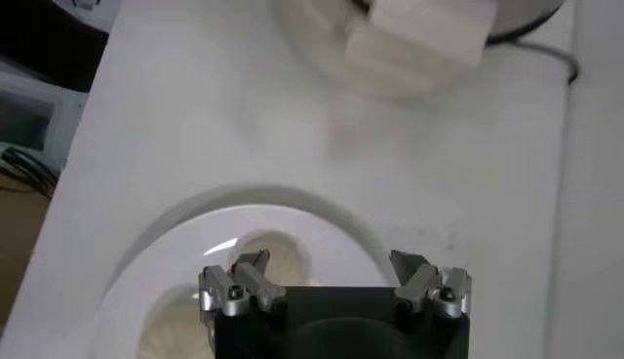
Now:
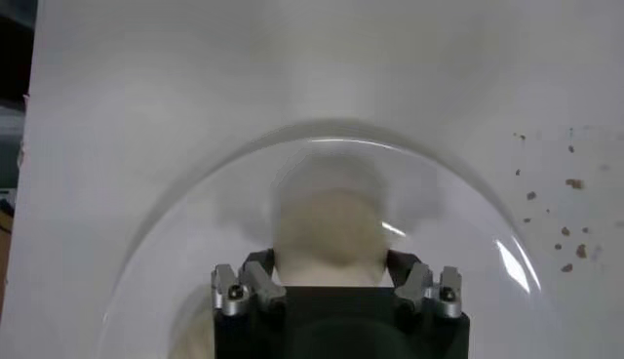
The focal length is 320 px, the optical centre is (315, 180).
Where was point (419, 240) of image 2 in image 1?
[336, 284]
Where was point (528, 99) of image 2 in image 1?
[435, 202]
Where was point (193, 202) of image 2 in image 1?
[185, 227]
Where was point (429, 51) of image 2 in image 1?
[376, 153]
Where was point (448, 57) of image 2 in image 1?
[387, 160]
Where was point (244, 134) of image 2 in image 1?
[232, 183]
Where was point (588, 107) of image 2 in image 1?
[472, 217]
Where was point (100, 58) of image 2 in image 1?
[140, 103]
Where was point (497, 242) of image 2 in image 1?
hidden
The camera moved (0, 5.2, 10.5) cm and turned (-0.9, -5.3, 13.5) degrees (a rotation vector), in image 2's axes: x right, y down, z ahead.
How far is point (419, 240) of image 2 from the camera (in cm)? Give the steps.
In image 1: (336, 284)
Lens distortion: small
With the camera's turn undone = (336, 284) rotated by (0.9, 5.3, -13.5) degrees = (389, 269)
Parallax in x = 389 - 419 = -30 px
Pixels from centre = 389 - 315 = 74 px
Depth = (focal length · move right - pixels from centre · move ahead) / parallax = (320 · 0 - 74 · 10.5) / (-30) = (0 - 777) / (-30) = -777 / (-30) = 25.9 cm
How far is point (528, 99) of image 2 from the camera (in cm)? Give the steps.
In image 1: (435, 202)
Lens distortion: small
With the camera's turn undone = (435, 202) rotated by (0.9, 5.3, -13.5) degrees = (471, 164)
Parallax in y = 164 - 99 = 65 px
Pixels from centre = 164 - 180 = -16 px
Depth = (focal length · move down - pixels from centre · move ahead) / parallax = (320 · 5.2 - (-16) · 10.5) / 65 = (1664 - (-168)) / 65 = 1832 / 65 = 28.2 cm
